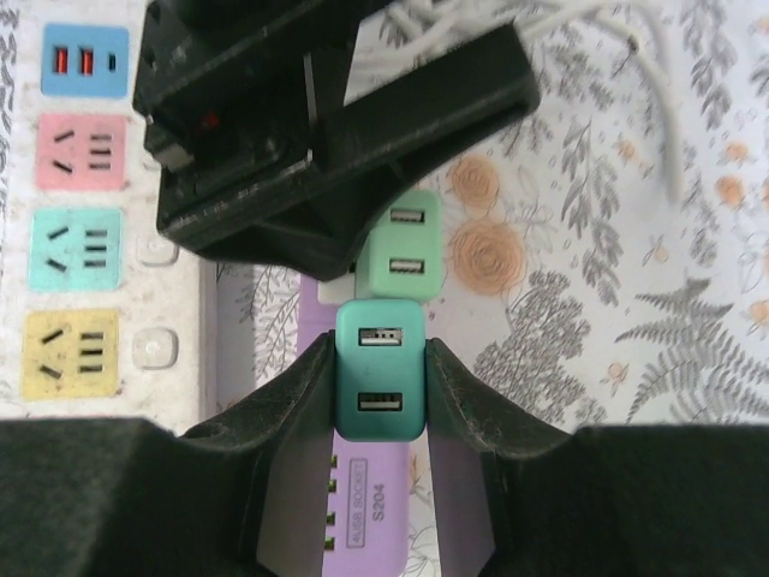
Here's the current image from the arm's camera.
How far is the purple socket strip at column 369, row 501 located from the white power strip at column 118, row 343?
About 118 millimeters.
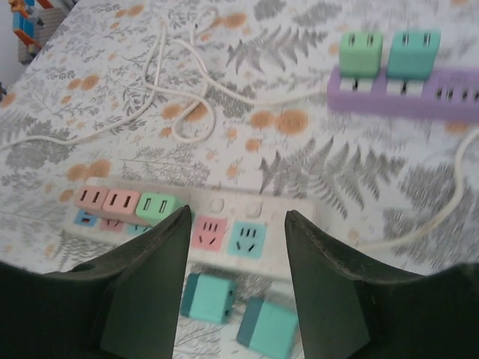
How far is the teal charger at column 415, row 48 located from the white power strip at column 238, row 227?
About 241 millimeters.
